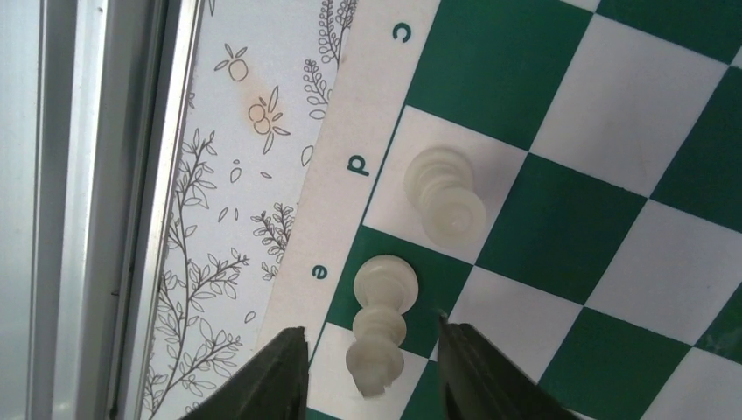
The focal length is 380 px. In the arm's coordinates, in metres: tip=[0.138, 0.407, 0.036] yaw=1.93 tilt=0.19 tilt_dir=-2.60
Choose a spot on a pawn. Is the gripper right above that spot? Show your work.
Pawn: pixel (385, 283)
Where the gripper would land: (380, 346)
Error right in the image ≈ 0.001 m
Error up in the image ≈ 0.010 m
Image right, in the arm's axes = (cos(yaw), sin(yaw)) = (cos(1.93), sin(1.93)) = (-0.352, 0.936)
Image up, in the arm's axes = (-sin(yaw), cos(yaw)) = (-0.936, -0.352)
Move = error right × image right + error up × image up = 0.001 × (-0.352, 0.936) + 0.010 × (-0.936, -0.352) = (-0.010, -0.003) m
Goal = tip + move = (0.138, 0.407) + (-0.010, -0.003) = (0.128, 0.404) m
Length of the move = √((-0.010)² + (-0.003)²) = 0.010 m
Lined up (within 0.02 m)? 0.010 < 0.02, so yes
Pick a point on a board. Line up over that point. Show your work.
Board: pixel (578, 92)
Where the gripper would land: (380, 346)
Error right in the image ≈ 0.053 m
Error up in the image ≈ 0.062 m
Image right, in the arm's axes = (cos(yaw), sin(yaw)) = (cos(1.93), sin(1.93)) = (-0.352, 0.936)
Image up, in the arm's axes = (-sin(yaw), cos(yaw)) = (-0.936, -0.352)
Move = error right × image right + error up × image up = 0.053 × (-0.352, 0.936) + 0.062 × (-0.936, -0.352) = (-0.077, 0.028) m
Goal = tip + move = (0.138, 0.407) + (-0.077, 0.028) = (0.061, 0.435) m
Length of the move = √((-0.077)² + 0.028²) = 0.082 m
Lined up before the move (within 0.02 m)? 0.082 ≥ 0.02, so no
